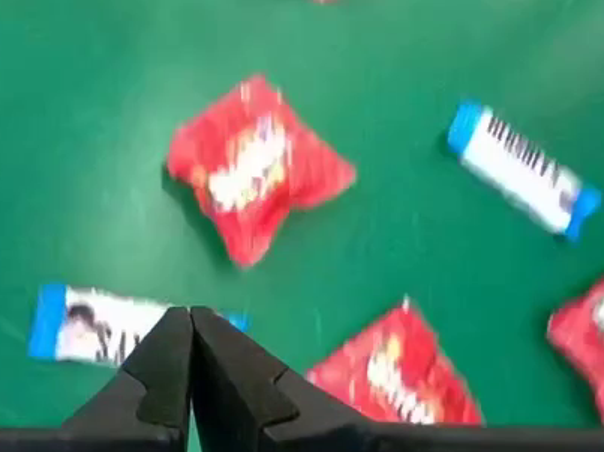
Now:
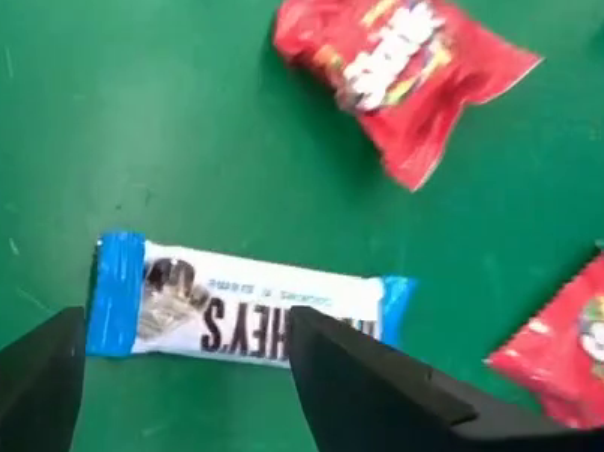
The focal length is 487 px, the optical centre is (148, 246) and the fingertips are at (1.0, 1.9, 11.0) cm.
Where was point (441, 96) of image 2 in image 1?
[277, 202]
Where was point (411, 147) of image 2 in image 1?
[251, 236]
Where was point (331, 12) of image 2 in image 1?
[206, 143]
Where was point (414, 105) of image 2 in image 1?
[256, 208]
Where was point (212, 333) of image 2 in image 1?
[103, 349]
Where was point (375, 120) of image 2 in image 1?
[228, 219]
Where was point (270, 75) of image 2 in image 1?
[165, 185]
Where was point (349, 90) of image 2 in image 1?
[213, 199]
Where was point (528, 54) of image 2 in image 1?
[350, 170]
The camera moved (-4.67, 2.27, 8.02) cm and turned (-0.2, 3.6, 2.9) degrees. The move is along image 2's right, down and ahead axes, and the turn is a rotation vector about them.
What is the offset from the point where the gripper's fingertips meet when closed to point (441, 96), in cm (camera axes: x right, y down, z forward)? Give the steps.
Match in image 1: (277, 202)
Lens distortion: small
With the camera's turn undone = (277, 202) rotated by (0.2, -3.6, -2.9) degrees = (242, 195)
Parallax in x = 242 - 441 = -199 px
Pixels from centre = 242 - 148 = 94 px
Depth = (focal length * move right - pixels from centre * move ahead) / parallax = (487 * (-4.67) - 94 * 8.02) / (-199) = (-2274.29 - 753.88) / (-199) = -3028.17 / (-199) = 15.2 cm
Right of the camera = (x - centre x) * depth / focal length = (441 - 148) * 15.2 / 487 = 9.1 cm
Down from the camera = (y - centre y) * depth / focal length = (96 - 246) * 15.2 / 487 = -4.7 cm
From the fingertips = (right, down, depth) - fingertips = (9.1, -4.7, 15.2) - (1.0, 1.9, 11.0) = (8.1, -6.6, 4.2) cm
Is that point where the fingertips would close? no
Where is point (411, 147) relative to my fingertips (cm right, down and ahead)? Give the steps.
Match in image 1: (251, 236)
Lens distortion: small
With the camera's turn undone = (251, 236) rotated by (0.2, -3.6, -2.9) degrees = (219, 230)
Parallax in x = 219 - 411 = -192 px
Pixels from centre = 219 - 148 = 71 px
Depth = (focal length * move right - pixels from centre * move ahead) / parallax = (487 * (-4.67) - 71 * 8.02) / (-192) = (-2274.29 - 569.42) / (-192) = -2843.71 / (-192) = 14.8 cm
Right of the camera = (x - centre x) * depth / focal length = (411 - 148) * 14.8 / 487 = 8.0 cm
Down from the camera = (y - centre y) * depth / focal length = (147 - 246) * 14.8 / 487 = -3.0 cm
From the fingertips = (right, down, depth) - fingertips = (8.0, -3.0, 14.8) - (1.0, 1.9, 11.0) = (7.0, -4.9, 3.8) cm
Is that point where the fingertips would close? no
